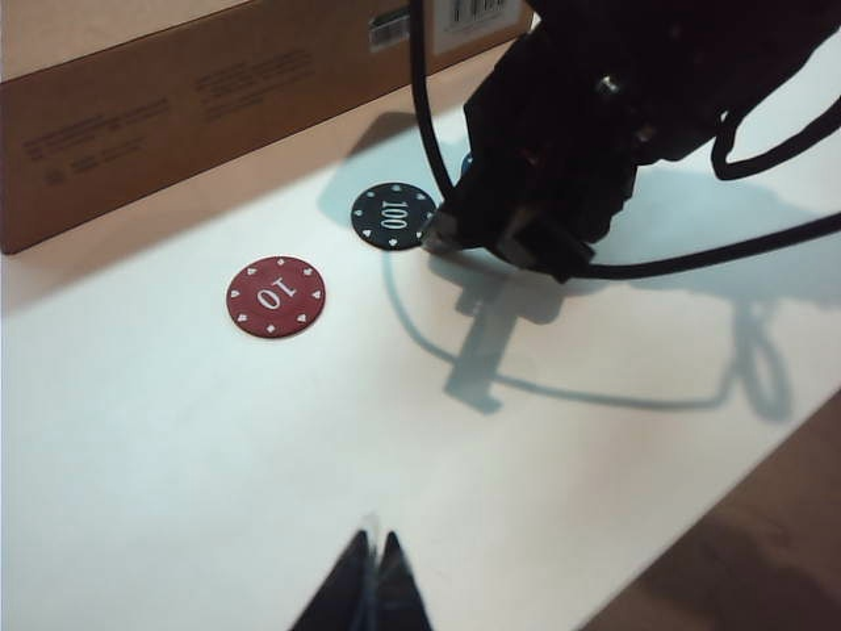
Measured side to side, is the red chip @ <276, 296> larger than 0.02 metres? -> Yes.
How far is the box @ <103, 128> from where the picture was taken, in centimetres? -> 23 centimetres.
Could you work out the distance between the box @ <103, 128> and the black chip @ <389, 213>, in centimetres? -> 12 centimetres.
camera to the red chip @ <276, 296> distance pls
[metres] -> 0.24 metres.
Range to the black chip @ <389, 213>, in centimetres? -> 26 centimetres.
